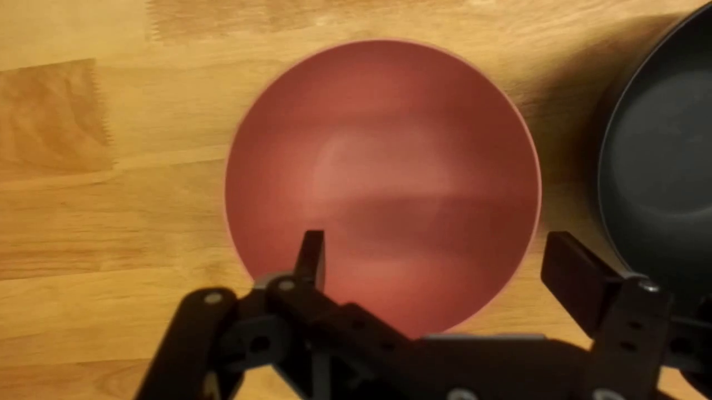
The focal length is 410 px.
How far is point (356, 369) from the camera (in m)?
0.082
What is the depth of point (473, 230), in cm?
26.5
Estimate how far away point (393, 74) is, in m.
0.235
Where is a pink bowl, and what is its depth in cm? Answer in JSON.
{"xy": [384, 153], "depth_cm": 27.8}
